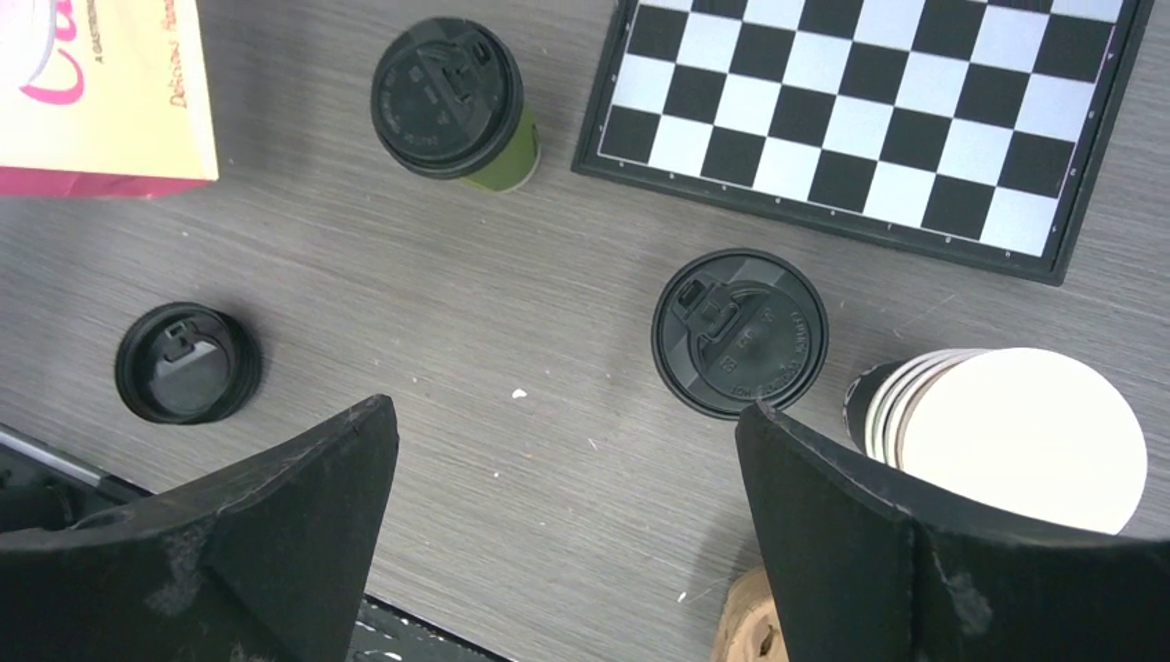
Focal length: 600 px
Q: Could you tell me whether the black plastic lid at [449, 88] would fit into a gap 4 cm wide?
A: No
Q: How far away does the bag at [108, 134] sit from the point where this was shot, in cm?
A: Close to 34.6 cm.
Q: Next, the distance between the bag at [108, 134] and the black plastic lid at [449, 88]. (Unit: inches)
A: About 8.1 in apart.
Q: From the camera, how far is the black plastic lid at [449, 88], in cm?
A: 32.8 cm or so.
